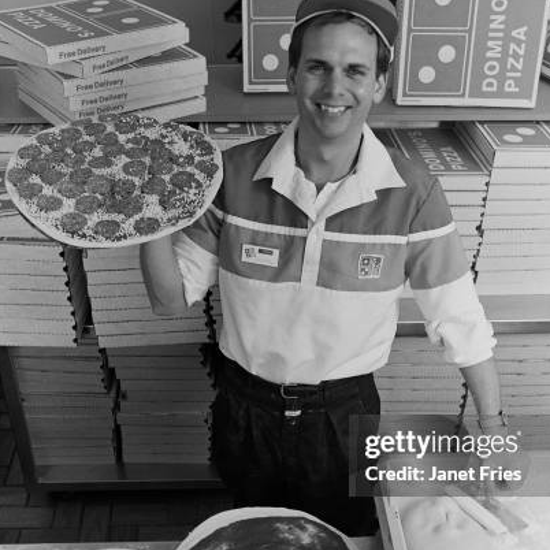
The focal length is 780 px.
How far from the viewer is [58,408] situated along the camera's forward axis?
2.77m

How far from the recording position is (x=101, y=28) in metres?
2.22

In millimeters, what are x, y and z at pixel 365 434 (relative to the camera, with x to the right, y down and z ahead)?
(215, 376, 1820)

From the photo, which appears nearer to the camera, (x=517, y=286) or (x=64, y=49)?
(x=64, y=49)

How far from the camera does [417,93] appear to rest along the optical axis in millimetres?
2347

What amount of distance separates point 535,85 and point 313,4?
1088mm

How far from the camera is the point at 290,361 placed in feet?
5.93

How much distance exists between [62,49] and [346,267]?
3.26 ft

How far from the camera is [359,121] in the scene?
5.15 ft

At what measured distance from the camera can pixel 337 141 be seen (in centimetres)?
159

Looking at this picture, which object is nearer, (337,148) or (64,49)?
(337,148)

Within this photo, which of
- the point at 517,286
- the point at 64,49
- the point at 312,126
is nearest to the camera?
the point at 312,126

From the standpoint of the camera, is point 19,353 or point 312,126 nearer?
point 312,126

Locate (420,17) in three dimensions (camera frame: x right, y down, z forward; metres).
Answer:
(0.42, -0.74, 2.27)

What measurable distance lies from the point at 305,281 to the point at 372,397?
0.43 meters

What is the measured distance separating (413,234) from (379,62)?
14.8 inches

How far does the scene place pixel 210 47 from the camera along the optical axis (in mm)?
6017

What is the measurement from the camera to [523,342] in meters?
2.60

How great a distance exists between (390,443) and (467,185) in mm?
951

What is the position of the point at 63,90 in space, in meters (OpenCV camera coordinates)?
(-0.58, -0.50, 2.15)

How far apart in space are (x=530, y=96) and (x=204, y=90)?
0.98m

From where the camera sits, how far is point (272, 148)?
1757mm

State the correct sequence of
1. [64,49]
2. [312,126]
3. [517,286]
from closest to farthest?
[312,126], [64,49], [517,286]
